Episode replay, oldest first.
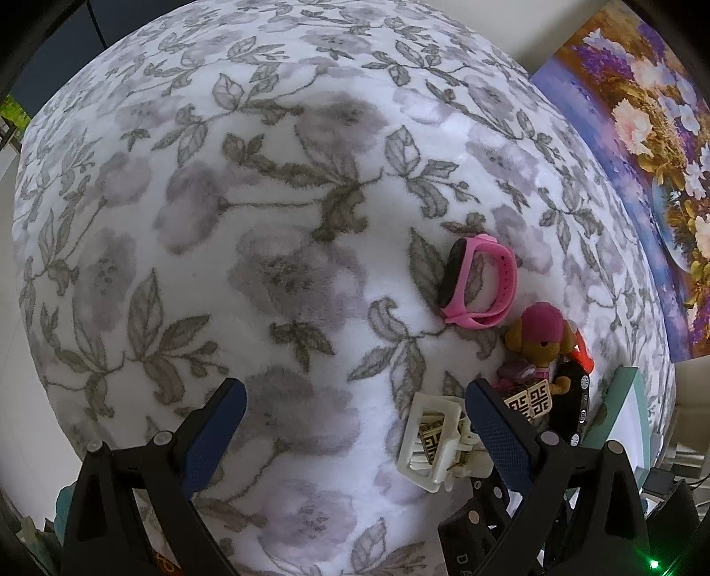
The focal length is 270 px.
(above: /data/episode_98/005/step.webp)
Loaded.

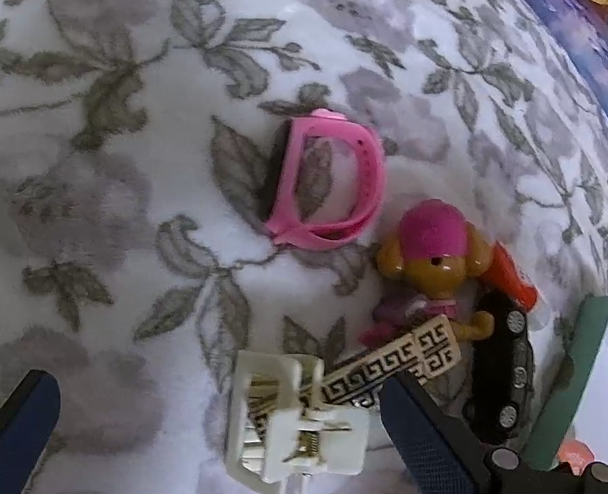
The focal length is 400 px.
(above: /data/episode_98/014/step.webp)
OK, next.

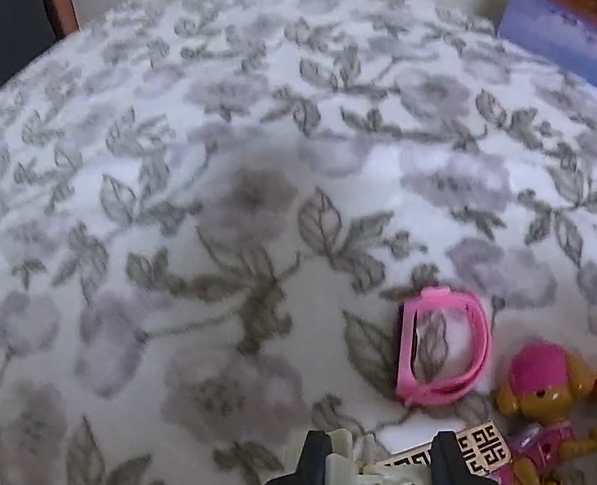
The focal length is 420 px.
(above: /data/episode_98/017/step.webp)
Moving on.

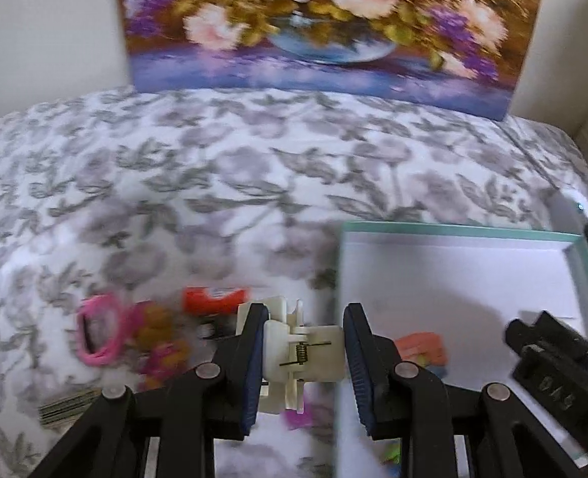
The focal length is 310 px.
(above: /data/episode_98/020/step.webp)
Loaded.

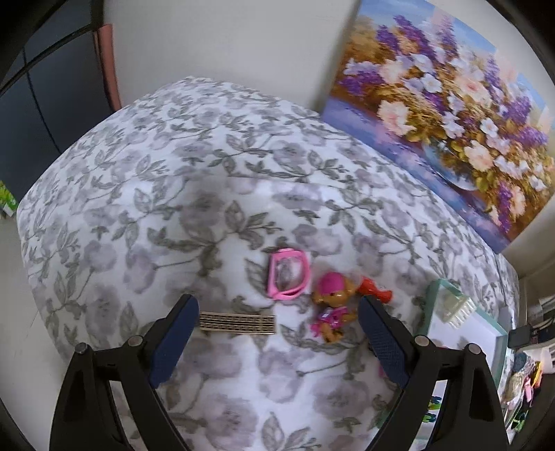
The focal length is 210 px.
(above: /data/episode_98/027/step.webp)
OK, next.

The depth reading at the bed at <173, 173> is 30.6cm.
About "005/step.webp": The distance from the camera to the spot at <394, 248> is 15.6cm.
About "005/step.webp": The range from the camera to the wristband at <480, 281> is 16.5cm.
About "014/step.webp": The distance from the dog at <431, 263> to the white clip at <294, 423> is 8.5cm.
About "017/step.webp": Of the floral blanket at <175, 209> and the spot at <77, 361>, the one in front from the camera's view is the spot at <77, 361>.
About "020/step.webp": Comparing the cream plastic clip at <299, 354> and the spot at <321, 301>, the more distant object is the spot at <321, 301>.
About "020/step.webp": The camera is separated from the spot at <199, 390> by 6.9cm.
